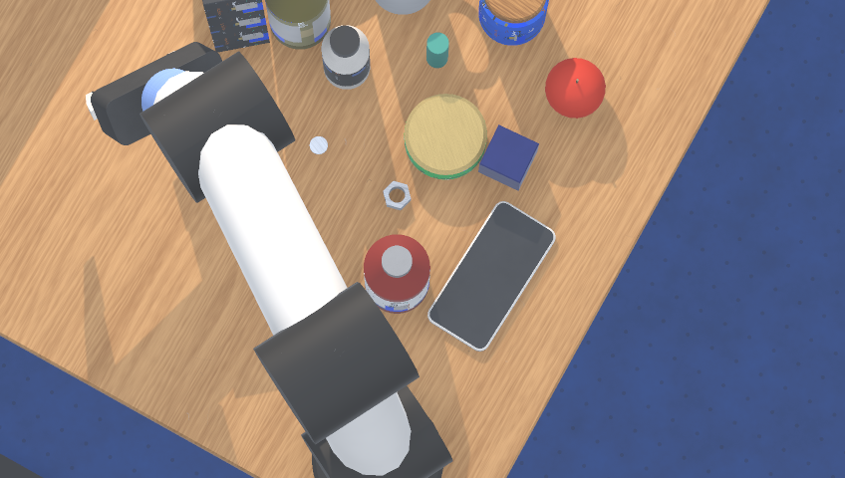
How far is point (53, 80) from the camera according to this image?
3082mm

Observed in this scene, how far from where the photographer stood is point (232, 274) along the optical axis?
3.050 meters

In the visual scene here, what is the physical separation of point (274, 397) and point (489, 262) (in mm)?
260

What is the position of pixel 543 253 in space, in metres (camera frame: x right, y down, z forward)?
(0.124, 0.015, 3.048)

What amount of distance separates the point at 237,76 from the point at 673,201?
1.113 meters

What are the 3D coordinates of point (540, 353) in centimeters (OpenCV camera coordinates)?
(12.1, 11.7, 303.9)

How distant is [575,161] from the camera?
3072 millimetres

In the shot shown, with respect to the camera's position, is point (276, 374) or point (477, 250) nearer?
point (276, 374)

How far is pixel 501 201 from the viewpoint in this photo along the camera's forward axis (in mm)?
3058

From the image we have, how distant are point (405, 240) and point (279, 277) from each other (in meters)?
0.325

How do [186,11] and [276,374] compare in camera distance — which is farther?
[186,11]

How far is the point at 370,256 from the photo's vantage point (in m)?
2.949

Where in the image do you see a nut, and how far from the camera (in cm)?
[401,187], 305.3 cm

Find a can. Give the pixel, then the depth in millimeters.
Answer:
(445, 136), 3039 millimeters

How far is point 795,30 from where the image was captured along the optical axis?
3791 mm

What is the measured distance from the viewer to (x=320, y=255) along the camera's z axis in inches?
104.95

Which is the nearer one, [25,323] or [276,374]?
[276,374]

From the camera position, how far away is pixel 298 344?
101.94 inches

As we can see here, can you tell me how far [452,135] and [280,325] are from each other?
47.2cm
